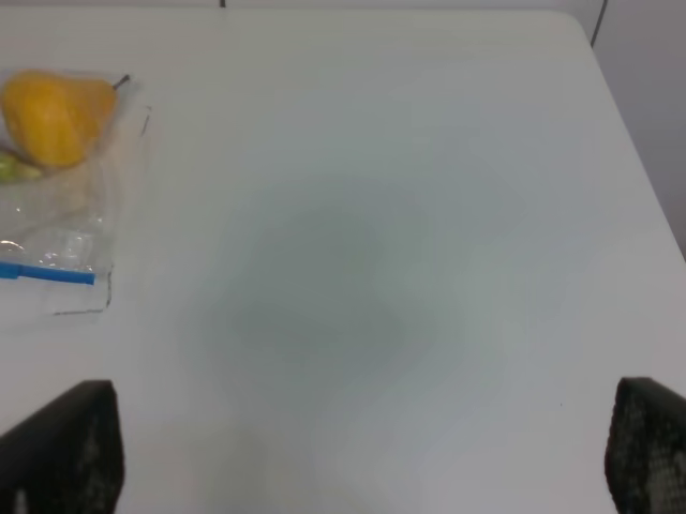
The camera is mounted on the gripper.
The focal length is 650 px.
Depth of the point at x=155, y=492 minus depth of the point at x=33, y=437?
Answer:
28.1 cm
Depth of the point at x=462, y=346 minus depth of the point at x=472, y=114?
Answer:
-16.4 cm
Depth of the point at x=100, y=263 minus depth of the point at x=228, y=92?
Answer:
-13.9 cm
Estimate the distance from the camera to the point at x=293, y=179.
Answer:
54.6 cm
